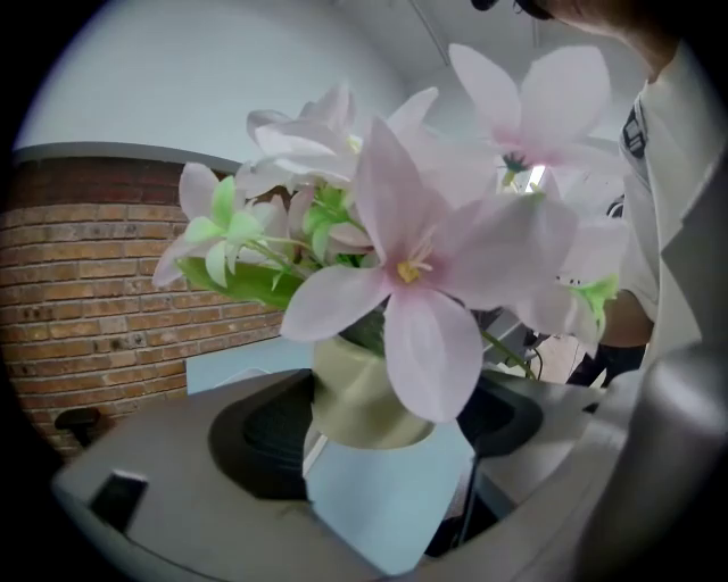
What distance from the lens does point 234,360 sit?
1.627 feet

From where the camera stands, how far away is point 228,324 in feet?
1.762

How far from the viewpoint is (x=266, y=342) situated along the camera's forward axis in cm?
65.8

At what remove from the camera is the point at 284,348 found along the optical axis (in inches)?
25.69

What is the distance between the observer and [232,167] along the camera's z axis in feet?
1.291

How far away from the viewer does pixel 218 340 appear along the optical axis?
0.508 meters

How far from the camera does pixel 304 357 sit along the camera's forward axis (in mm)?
618

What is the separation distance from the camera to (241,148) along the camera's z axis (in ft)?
1.281
